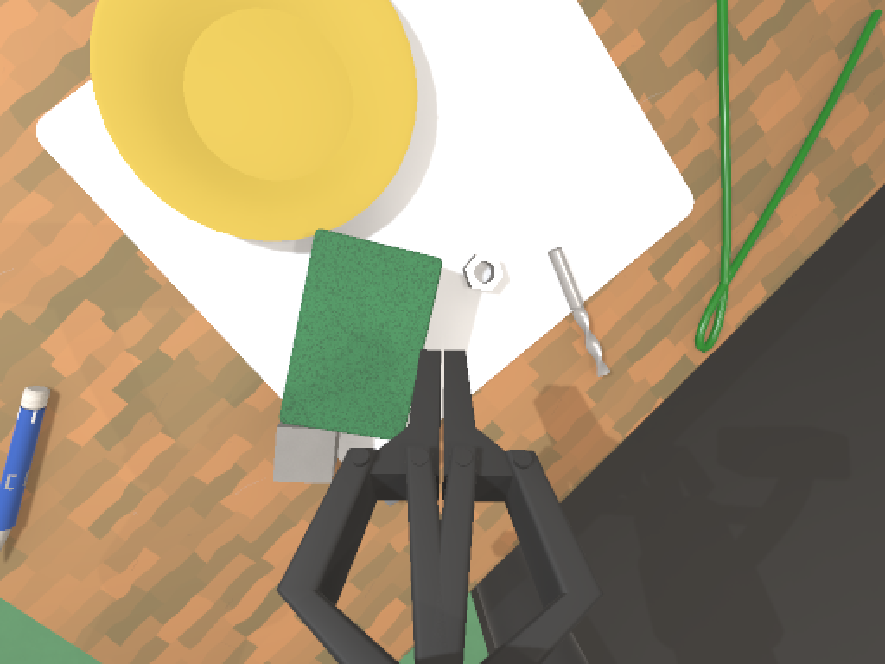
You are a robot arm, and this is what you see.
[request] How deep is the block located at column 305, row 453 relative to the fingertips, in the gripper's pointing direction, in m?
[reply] approx. 0.012 metres
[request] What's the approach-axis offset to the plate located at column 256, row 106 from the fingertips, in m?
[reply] approx. 0.136 metres
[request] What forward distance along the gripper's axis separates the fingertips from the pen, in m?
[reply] approx. 0.010 metres
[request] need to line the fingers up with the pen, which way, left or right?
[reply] left
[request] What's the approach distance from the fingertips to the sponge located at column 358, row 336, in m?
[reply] approx. 0.045 metres
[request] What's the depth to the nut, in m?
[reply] approx. 0.231 metres
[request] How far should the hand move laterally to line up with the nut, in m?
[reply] 0.028 metres right
